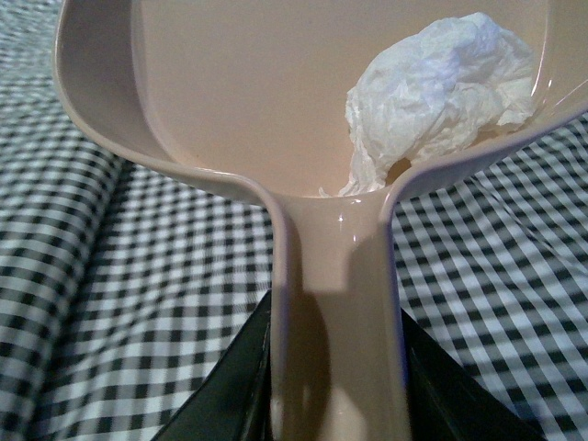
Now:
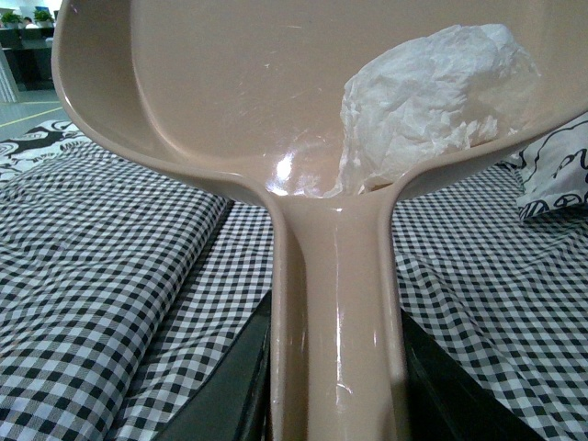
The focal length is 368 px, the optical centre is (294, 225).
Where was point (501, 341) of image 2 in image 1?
[560, 242]
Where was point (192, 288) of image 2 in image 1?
[110, 243]
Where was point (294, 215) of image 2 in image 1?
moved
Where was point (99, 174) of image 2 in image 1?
out of view
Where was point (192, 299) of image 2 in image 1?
[112, 260]
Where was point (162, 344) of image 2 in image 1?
[75, 346]
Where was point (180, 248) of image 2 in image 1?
[73, 189]
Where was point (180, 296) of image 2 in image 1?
[93, 260]
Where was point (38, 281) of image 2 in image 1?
out of view
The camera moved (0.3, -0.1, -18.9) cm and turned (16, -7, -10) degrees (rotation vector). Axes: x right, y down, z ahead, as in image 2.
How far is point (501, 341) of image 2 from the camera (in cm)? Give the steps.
Same point in image 1: (560, 242)
Lens distortion: small
With the camera's turn undone = (560, 242) rotated by (-16, 7, 10) degrees = (642, 418)
Shift in x = 642 − 501 = 141 px
Pixels from centre = 642 − 294 = 348 px
Depth = (focal length × move right − pixels from centre × move ahead) ÷ shift = (368 × 0.3 − 348 × (-18.9)) ÷ 141 = (110.4 − (-6577.2)) ÷ 141 = 6687.6 ÷ 141 = 47.4 cm
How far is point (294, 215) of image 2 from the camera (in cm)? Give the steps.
Same point in image 1: it moved, so can't triangulate
Depth by eye ≈ 9.9 cm
